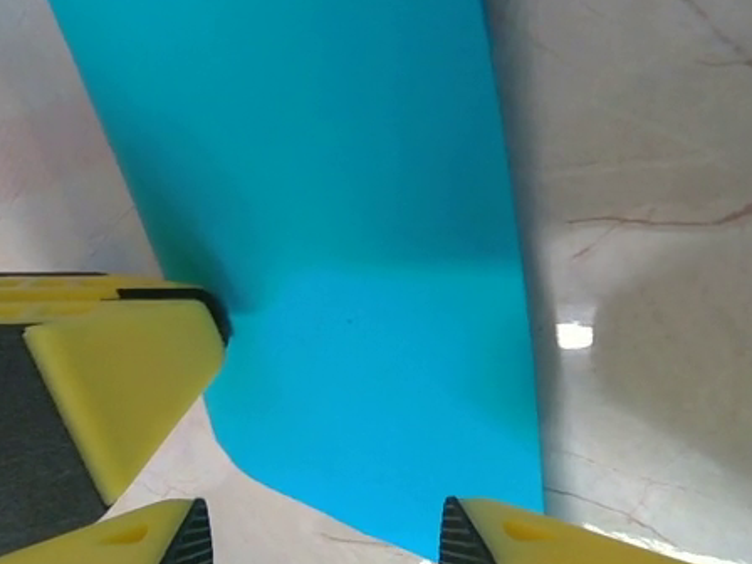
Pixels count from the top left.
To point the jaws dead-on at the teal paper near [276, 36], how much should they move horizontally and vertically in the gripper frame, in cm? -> left 0.8 cm / up 6.1 cm
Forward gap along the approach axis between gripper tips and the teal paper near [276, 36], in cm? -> about 4.8 cm
